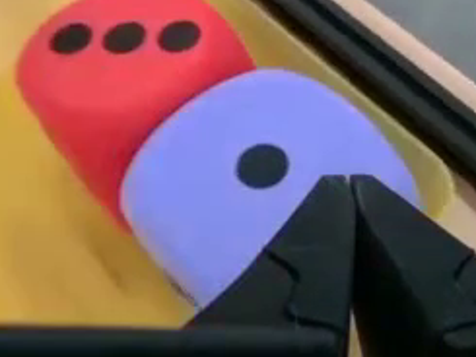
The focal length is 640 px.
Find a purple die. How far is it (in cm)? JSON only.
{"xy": [269, 134], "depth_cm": 21.2}
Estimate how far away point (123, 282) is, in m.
0.270
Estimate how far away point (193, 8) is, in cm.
25.3
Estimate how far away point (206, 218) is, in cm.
19.5
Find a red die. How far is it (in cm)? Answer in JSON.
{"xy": [135, 49], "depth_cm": 24.0}
